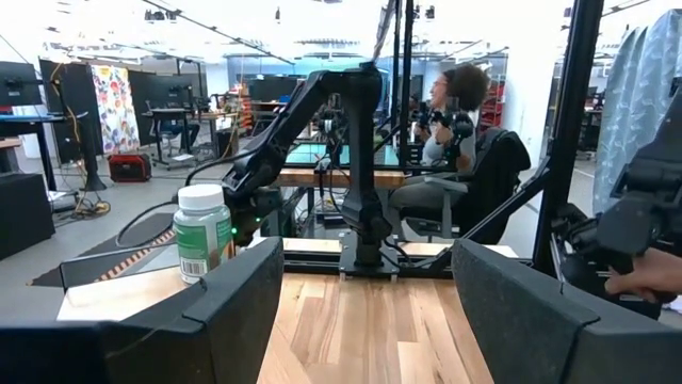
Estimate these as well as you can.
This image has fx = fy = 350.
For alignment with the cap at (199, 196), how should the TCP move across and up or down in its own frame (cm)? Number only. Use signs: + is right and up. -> [-17.5, -8.1]
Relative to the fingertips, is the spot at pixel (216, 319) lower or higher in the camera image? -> lower
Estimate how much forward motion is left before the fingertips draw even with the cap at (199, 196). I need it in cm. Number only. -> 27.1
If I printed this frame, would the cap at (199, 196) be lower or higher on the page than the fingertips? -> higher
